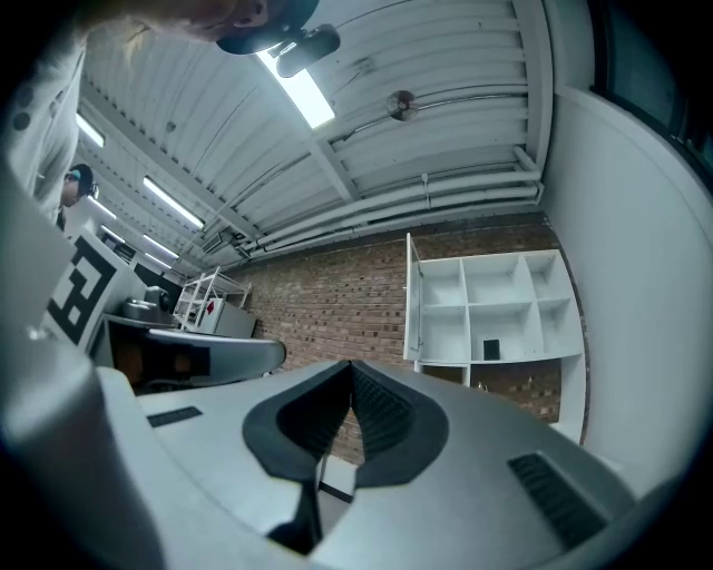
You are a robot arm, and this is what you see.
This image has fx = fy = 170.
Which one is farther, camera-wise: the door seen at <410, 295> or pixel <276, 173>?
pixel <276, 173>
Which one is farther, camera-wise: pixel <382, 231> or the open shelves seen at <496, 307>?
pixel <382, 231>
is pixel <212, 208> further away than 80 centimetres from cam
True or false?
True
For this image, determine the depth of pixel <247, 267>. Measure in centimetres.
299.6
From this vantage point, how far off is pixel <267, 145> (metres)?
1.315
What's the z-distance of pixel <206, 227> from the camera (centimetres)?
267.2
